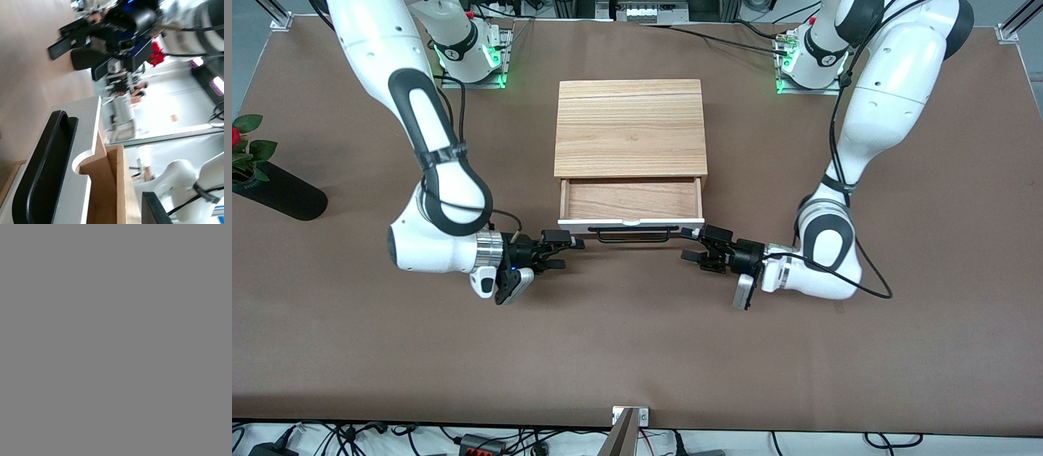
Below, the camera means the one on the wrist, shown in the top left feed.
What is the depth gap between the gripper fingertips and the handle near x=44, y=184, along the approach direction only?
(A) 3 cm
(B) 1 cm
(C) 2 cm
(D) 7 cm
(D) 7 cm
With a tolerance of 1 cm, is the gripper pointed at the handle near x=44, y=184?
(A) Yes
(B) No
(B) No
